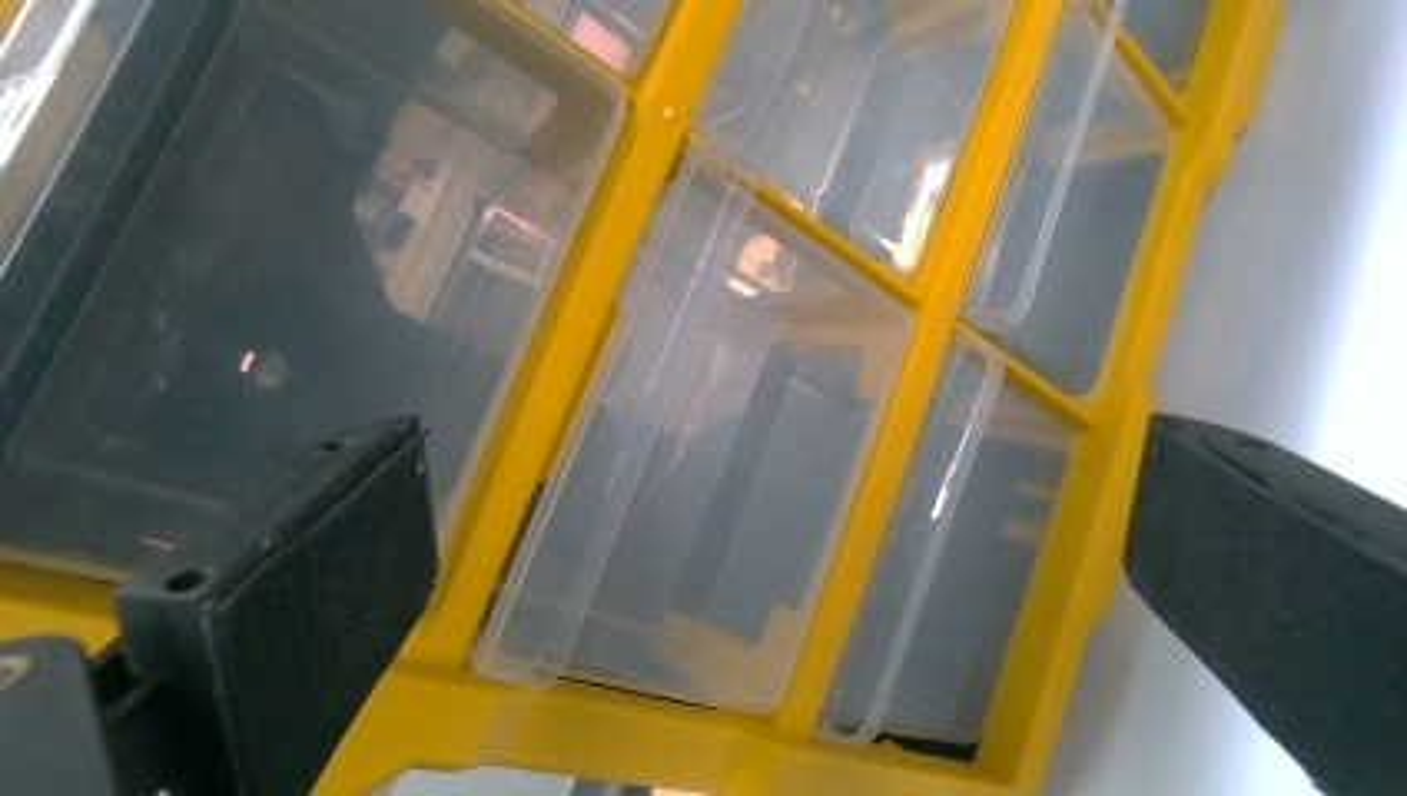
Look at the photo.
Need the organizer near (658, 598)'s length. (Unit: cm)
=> 11.4
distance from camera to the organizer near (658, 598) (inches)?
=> 6.4
